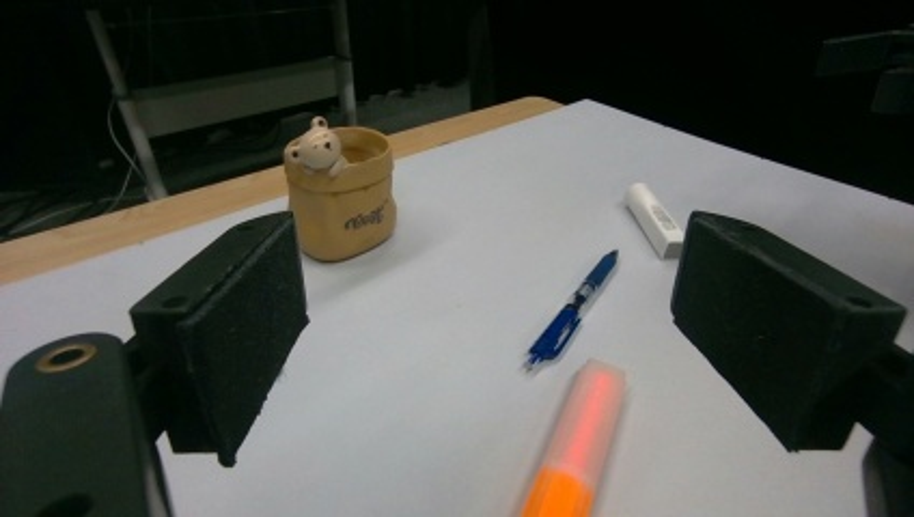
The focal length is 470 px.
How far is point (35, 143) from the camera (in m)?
1.420
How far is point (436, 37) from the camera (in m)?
2.593
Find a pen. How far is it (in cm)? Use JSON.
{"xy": [550, 343], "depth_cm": 29.3}
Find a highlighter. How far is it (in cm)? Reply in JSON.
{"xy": [563, 492], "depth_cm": 20.9}
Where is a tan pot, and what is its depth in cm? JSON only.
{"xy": [343, 207], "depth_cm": 33.2}
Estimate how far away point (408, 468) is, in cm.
22.9
